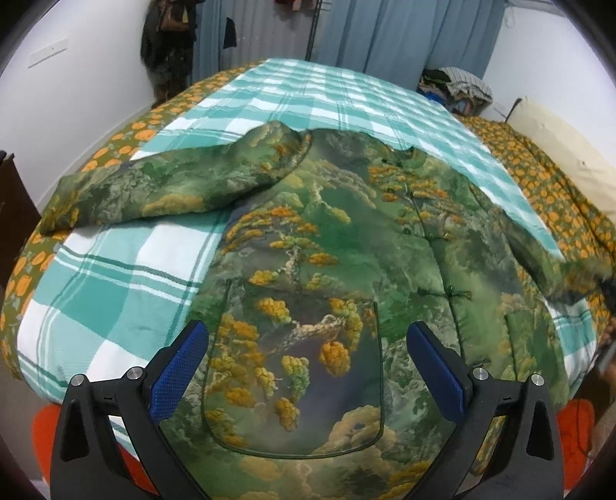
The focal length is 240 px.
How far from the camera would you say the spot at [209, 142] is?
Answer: Somewhere near 39.0 cm.
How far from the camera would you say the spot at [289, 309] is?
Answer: Somewhere near 18.7 cm.
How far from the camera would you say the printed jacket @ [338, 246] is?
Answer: Somewhere near 24.3 cm.
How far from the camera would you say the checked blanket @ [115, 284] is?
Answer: Somewhere near 19.5 cm.
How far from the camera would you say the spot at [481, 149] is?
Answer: Somewhere near 80.3 cm.
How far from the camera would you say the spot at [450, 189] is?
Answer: Somewhere near 39.1 cm.
